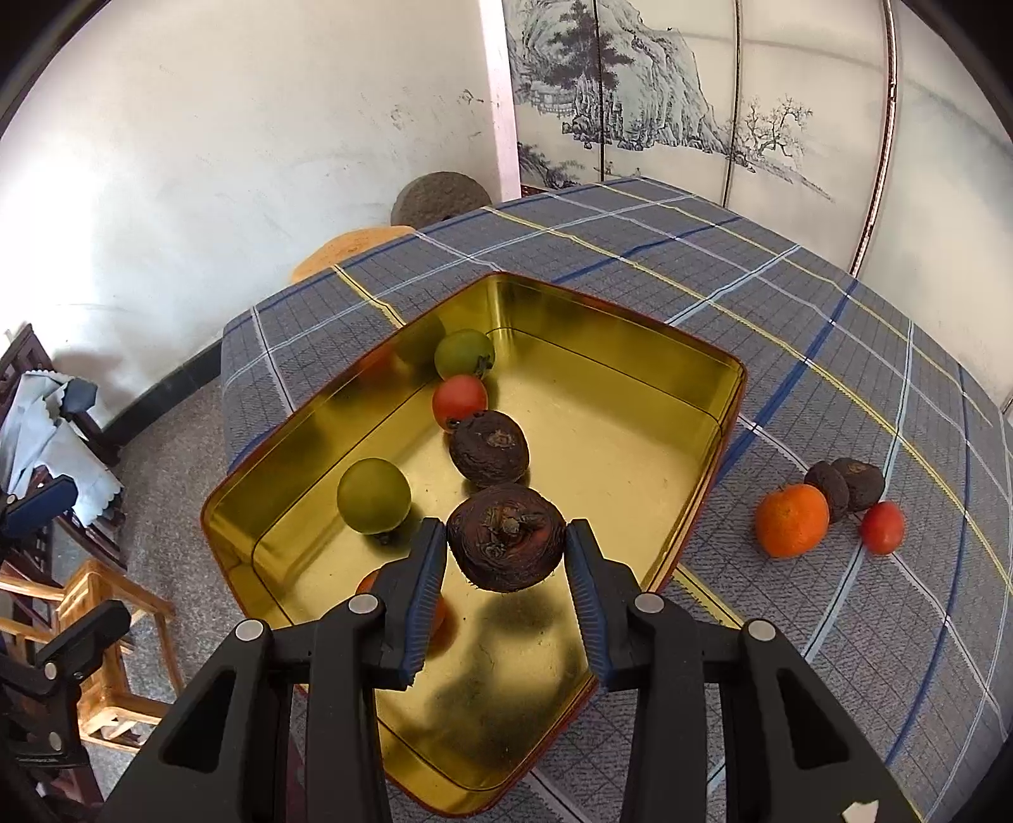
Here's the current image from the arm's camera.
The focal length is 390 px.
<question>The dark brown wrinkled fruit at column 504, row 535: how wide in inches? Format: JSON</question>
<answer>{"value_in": 1.3}</answer>
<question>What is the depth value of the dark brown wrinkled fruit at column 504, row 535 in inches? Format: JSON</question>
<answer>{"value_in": 4.3}</answer>
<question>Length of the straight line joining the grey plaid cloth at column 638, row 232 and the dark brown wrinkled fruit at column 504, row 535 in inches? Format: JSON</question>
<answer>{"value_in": 16.6}</answer>
